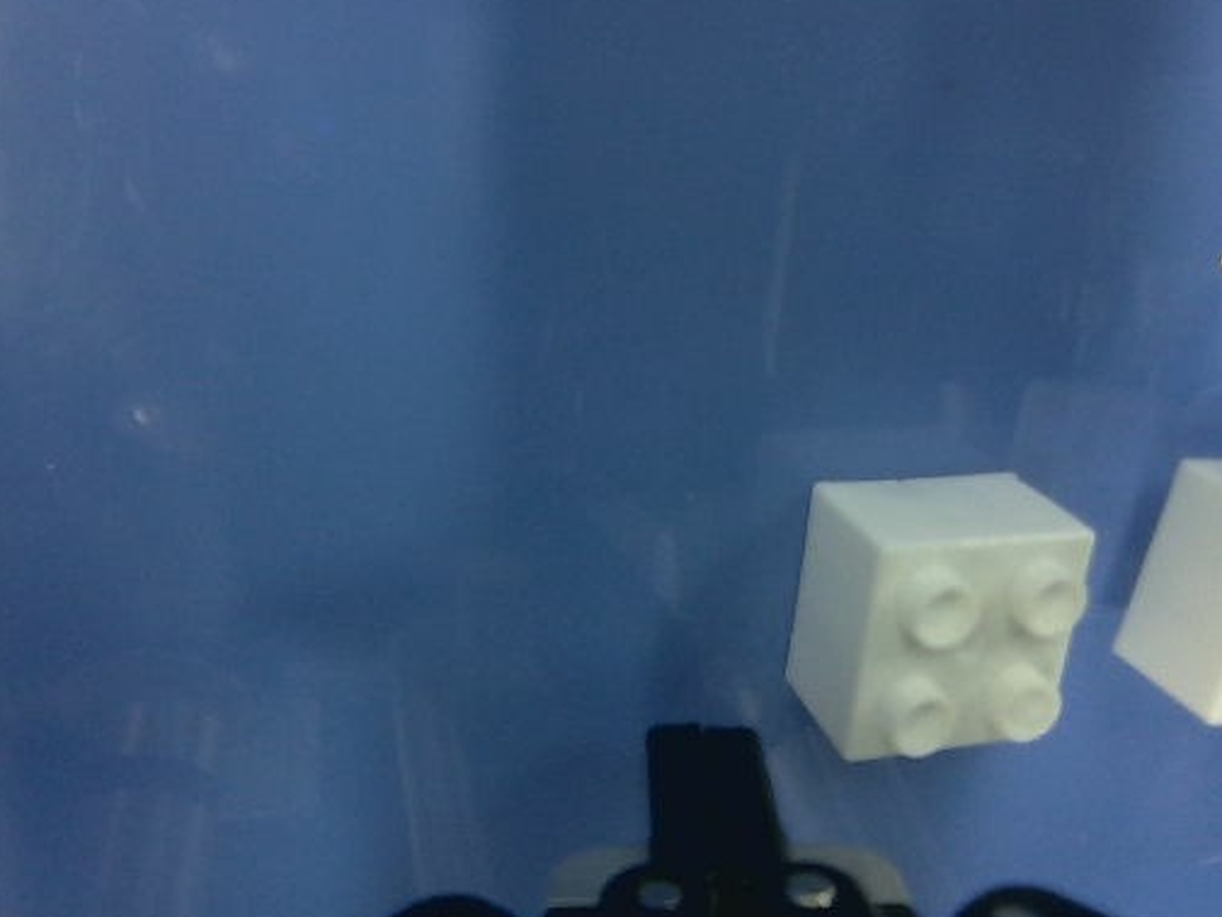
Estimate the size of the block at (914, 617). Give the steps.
Actual span ≈ 3.8 cm
Edge pixels: (795, 624), (1083, 608)
Span in the image = √((1083 − 795)² + (624 − 608)²) = 288 px
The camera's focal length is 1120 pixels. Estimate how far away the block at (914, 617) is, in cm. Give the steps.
Distance from the camera = focal length × actual span / span in the image = 1120 × 3.8 / 288 = 14.8 cm
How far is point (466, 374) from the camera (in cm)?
13.7
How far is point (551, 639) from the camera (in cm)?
15.3
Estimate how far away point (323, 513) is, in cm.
13.8
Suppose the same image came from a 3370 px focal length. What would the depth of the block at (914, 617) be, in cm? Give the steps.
Distance from the camera = focal length × actual span / span in the image = 3370 × 3.8 / 288 = 44.5 cm
